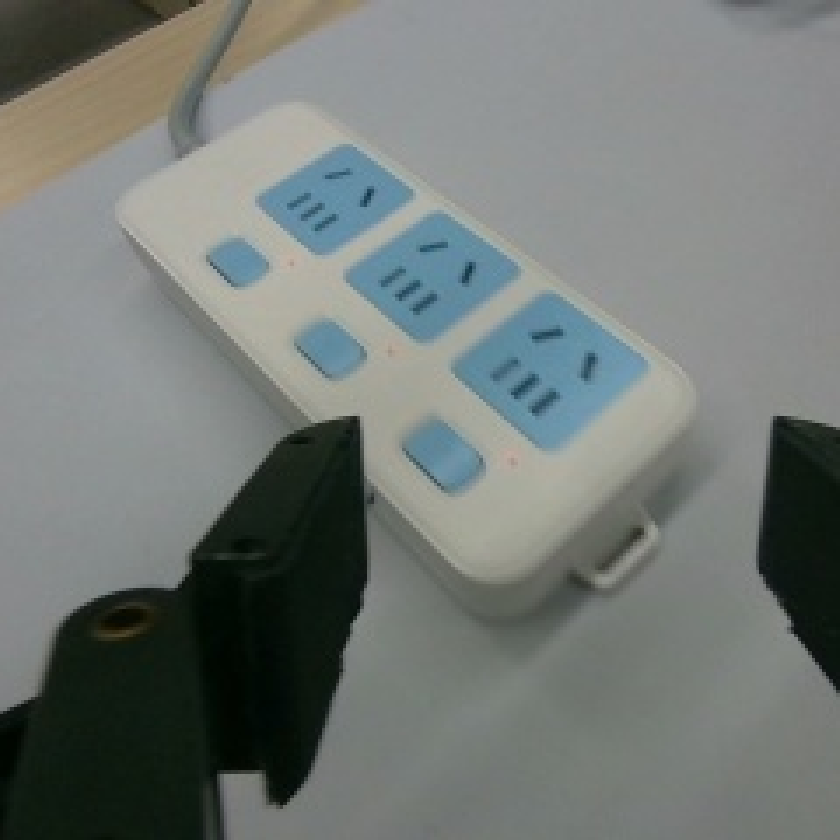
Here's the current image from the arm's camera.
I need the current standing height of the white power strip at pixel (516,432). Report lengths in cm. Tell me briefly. I'd say 3.2 cm.
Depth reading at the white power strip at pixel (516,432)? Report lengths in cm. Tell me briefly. Its depth is about 17.1 cm.
